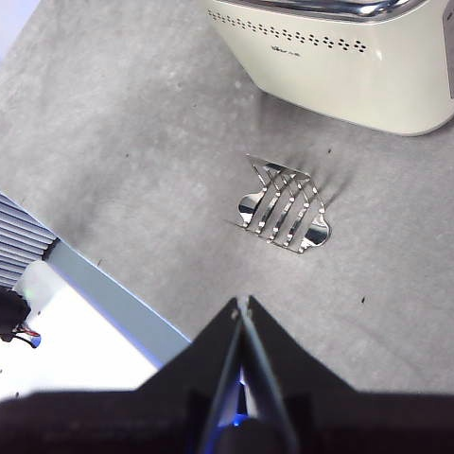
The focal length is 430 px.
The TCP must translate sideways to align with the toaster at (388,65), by 10.8 centimetres right.
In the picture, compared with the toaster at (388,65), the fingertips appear lower.
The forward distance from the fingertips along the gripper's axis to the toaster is 23.6 centimetres.
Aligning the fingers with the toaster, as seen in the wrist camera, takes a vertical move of 6.8 centimetres up.
